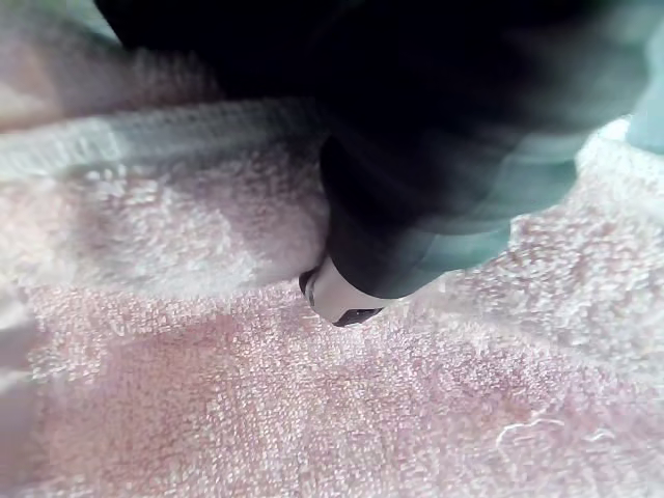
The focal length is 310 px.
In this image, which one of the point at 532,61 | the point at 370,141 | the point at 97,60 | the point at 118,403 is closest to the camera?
the point at 532,61

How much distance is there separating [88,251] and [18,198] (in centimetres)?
2.3

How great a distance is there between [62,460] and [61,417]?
16 mm

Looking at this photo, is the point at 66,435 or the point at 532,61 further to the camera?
the point at 66,435

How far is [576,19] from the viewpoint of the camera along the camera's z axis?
34 mm

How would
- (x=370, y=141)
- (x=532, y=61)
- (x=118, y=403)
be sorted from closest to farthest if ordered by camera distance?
(x=532, y=61) → (x=370, y=141) → (x=118, y=403)

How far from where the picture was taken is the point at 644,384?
0.393ft

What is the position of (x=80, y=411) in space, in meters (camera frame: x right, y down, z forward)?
(-0.106, 0.062, 0.130)

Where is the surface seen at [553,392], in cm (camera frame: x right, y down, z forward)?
(8.6, 5.3, 12.6)

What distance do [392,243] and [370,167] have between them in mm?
17

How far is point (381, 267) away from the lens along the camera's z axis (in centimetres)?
7.4

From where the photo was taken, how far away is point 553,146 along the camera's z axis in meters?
0.06

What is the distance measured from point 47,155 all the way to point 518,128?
0.13 meters

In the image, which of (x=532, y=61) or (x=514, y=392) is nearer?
(x=532, y=61)

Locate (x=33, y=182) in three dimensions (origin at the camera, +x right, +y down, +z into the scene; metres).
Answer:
(-0.091, -0.023, 0.094)

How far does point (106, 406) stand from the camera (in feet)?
0.44

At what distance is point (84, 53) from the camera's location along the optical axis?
0.10 metres

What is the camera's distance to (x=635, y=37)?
39mm

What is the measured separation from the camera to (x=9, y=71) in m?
0.10

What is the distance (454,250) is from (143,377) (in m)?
0.15

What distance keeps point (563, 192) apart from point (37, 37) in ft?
0.49

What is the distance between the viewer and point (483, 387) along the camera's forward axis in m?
0.13

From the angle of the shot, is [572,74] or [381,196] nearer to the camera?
[572,74]
